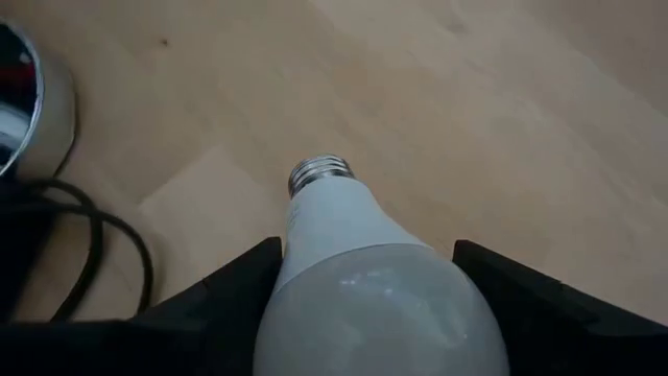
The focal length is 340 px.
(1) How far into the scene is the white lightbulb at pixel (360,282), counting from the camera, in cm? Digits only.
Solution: 6
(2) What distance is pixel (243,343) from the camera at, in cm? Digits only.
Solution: 7
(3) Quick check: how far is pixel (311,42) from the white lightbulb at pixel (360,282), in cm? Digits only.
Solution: 15
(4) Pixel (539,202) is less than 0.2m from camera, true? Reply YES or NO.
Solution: YES
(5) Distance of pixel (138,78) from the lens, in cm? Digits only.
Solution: 17
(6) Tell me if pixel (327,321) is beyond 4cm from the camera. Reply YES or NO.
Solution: YES
